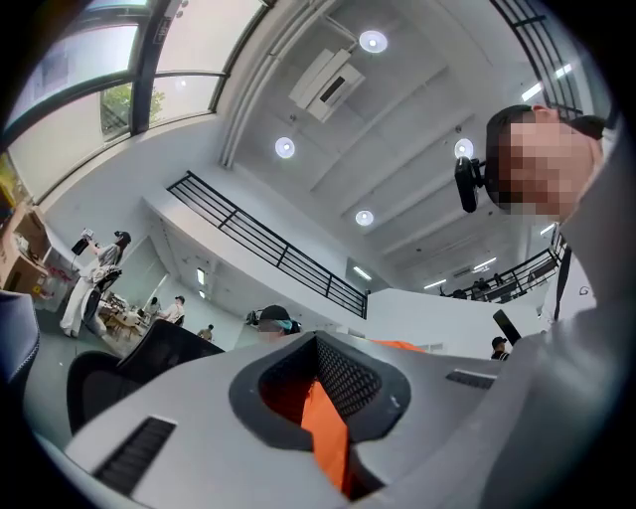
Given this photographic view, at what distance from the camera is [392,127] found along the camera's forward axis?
3.15 m

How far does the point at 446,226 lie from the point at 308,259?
5.44 metres

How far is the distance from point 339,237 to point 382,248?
2.42 meters

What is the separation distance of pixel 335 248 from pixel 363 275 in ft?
6.79

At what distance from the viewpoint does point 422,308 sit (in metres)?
3.14

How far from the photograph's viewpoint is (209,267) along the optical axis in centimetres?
345.2

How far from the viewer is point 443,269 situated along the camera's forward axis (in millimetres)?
6170

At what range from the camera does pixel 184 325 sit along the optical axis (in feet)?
14.40

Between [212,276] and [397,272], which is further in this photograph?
[397,272]

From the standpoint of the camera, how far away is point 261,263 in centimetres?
293.3

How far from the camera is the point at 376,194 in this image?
4.74 m

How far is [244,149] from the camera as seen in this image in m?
3.90

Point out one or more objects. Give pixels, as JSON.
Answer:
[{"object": "orange strip", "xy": [324, 428]}]

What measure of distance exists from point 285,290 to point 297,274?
670 mm

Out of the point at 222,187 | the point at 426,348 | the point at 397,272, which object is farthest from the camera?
the point at 397,272

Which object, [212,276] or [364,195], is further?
[364,195]

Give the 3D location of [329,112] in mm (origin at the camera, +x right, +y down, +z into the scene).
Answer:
(265, -3145, 2647)

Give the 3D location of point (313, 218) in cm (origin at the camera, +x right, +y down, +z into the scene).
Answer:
(-13.2, -109.5, 471.0)
